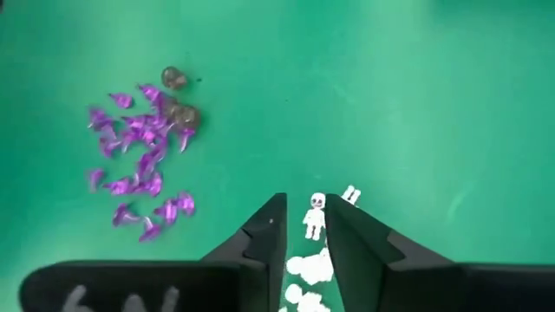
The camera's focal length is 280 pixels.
### Depth of the spot at pixel x=163, y=52 from the viewer?
A: 59.8 cm
B: 29.2 cm
B: 29.2 cm

### If you stretched a string from the spot at pixel x=252, y=42 straight to the spot at pixel x=163, y=52, how long would it be?
A: 19.6 cm
B: 9.9 cm
B: 9.9 cm

### Tell me the distance from the camera to the spot at pixel x=129, y=54.
A: 7.7 cm
B: 60.1 cm
C: 30.3 cm
D: 15.3 cm
C: 30.3 cm

### What's the camera depth reading for the spot at pixel x=114, y=297?
A: 3.6 cm
B: 7.3 cm
C: 30.0 cm
D: 14.8 cm
A: 3.6 cm

### Give me the depth of the spot at pixel x=252, y=42.
A: 9.5 cm
B: 26.8 cm
C: 45.1 cm
D: 16.0 cm
B: 26.8 cm

### In the actual world, the spot at pixel x=114, y=297 is how far from the spot at pixel x=233, y=252?
A: 1.5 cm
B: 2.8 cm
C: 5.5 cm
D: 10.8 cm
B: 2.8 cm

